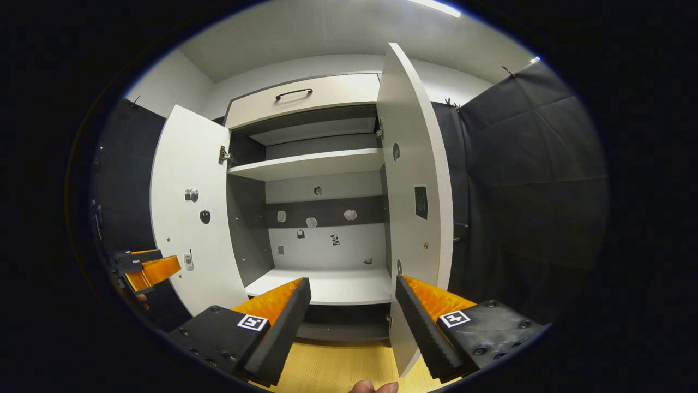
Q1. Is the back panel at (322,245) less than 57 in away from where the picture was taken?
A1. yes

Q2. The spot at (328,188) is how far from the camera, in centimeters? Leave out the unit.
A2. 72.0

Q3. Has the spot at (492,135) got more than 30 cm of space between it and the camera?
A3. yes

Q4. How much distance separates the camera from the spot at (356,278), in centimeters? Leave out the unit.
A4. 59.2

